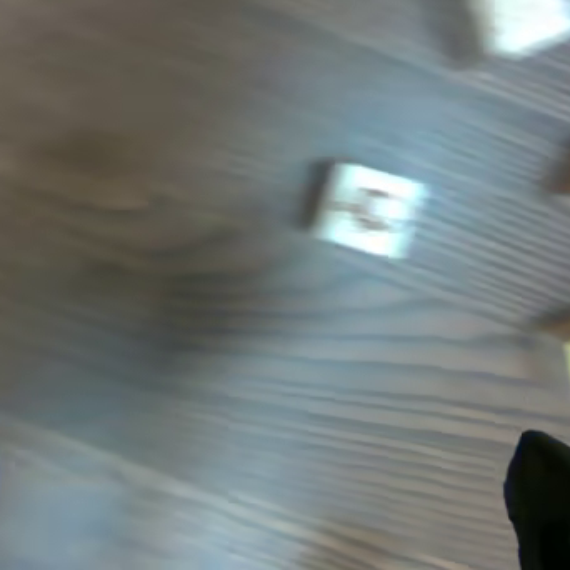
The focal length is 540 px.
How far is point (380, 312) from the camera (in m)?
0.25
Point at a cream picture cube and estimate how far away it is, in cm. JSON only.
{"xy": [370, 200], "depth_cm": 20.8}
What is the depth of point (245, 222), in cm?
24.0
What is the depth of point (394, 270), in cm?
24.3
